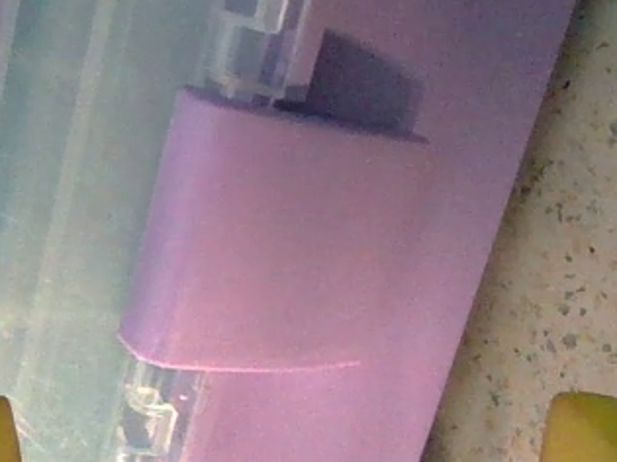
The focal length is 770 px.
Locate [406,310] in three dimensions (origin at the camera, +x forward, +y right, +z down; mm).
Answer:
(157, 19, 16)

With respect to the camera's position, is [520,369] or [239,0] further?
[520,369]

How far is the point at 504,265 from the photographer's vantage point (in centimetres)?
19.2

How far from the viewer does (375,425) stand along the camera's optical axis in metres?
0.17

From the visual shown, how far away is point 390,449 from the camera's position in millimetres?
173

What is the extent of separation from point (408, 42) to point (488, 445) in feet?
0.35

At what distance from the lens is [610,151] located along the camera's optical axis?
16.9 cm

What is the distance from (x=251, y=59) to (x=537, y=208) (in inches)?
3.58

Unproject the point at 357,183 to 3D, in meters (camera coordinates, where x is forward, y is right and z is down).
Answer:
(0.135, 0.008, -0.009)

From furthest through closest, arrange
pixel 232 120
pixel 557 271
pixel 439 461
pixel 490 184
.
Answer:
pixel 439 461, pixel 557 271, pixel 490 184, pixel 232 120

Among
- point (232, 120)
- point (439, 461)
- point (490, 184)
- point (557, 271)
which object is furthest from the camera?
point (439, 461)

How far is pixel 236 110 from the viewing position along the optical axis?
11.9 centimetres

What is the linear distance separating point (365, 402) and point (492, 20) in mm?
80

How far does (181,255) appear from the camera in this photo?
0.12 m

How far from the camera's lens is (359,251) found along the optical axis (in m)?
0.14

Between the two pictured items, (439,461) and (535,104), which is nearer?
(535,104)

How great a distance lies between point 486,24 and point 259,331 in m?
0.07

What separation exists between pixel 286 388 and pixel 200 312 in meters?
0.03

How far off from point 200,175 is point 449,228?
57 mm

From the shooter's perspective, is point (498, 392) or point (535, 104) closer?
point (535, 104)

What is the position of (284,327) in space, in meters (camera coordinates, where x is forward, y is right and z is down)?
(0.138, -0.004, 0.017)

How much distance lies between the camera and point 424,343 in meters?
0.16

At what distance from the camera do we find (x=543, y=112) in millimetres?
184
